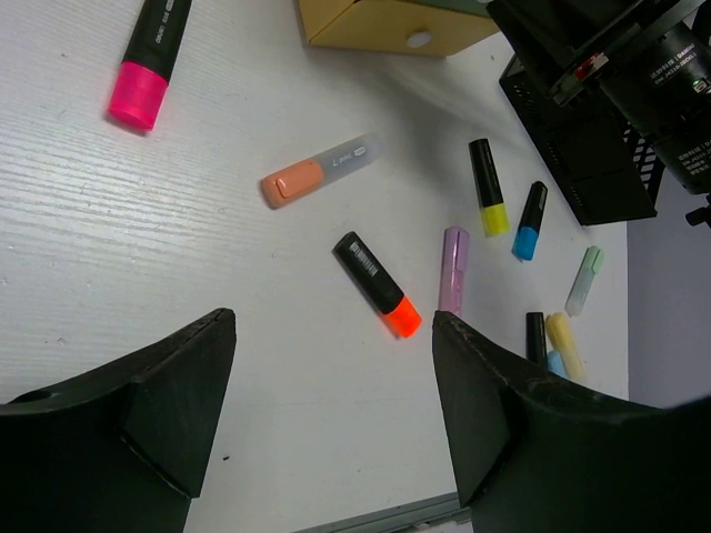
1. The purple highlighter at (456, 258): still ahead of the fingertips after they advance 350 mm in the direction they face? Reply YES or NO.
NO
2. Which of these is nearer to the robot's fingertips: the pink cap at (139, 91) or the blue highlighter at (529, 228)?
Should be the pink cap.
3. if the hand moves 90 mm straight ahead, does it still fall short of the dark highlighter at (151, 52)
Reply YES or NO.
YES
